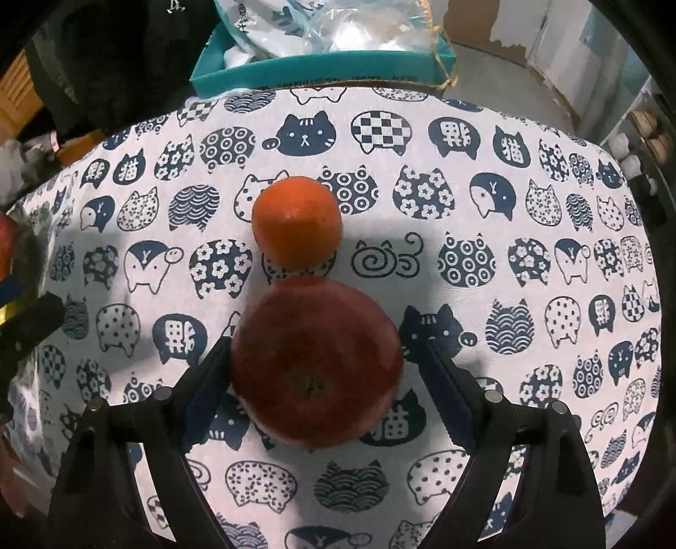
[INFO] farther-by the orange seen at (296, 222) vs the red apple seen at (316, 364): 34 mm.
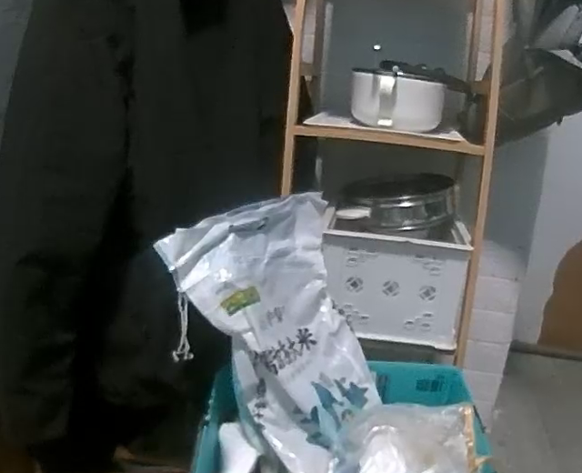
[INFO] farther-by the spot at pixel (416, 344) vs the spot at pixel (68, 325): 146 mm.
